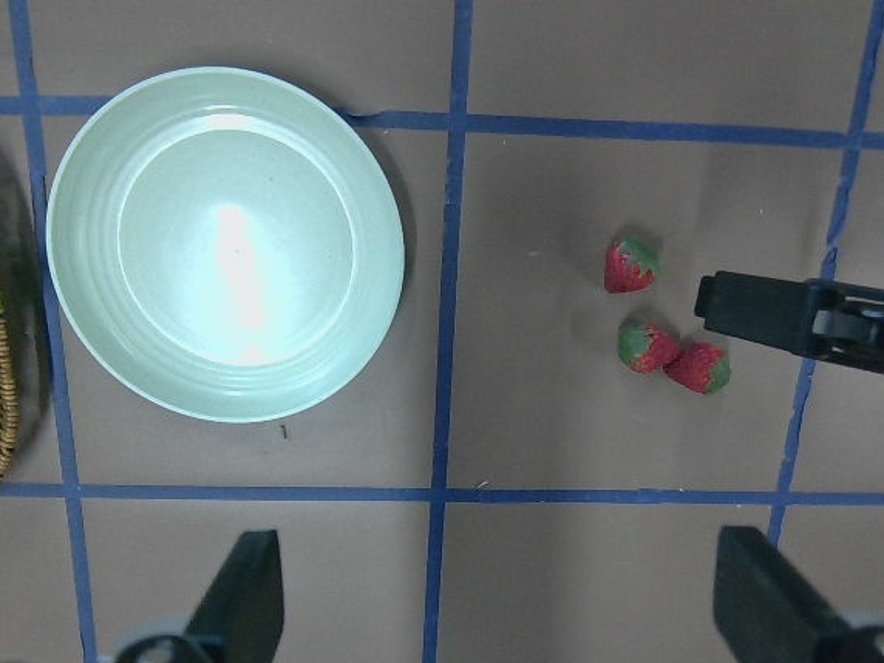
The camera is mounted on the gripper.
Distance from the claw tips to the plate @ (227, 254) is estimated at 0.31 m.
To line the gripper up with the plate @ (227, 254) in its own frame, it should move 0.14 m to the left and 0.05 m up.
